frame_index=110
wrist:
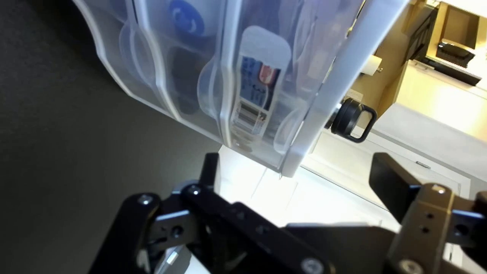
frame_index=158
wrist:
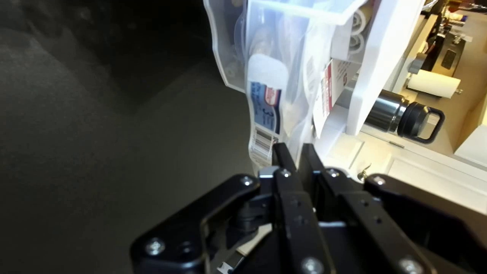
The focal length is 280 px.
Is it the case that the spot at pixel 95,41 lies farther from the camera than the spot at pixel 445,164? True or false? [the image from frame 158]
False
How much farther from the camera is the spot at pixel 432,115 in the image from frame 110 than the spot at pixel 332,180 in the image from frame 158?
1807 mm
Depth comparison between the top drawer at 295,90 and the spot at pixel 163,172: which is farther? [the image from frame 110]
The spot at pixel 163,172
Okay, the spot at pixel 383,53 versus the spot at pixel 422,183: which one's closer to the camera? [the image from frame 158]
The spot at pixel 383,53
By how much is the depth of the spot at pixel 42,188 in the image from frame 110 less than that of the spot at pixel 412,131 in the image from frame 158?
345 mm
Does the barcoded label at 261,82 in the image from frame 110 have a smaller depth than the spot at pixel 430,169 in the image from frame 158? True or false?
True
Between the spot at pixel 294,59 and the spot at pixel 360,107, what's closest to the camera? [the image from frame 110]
The spot at pixel 294,59
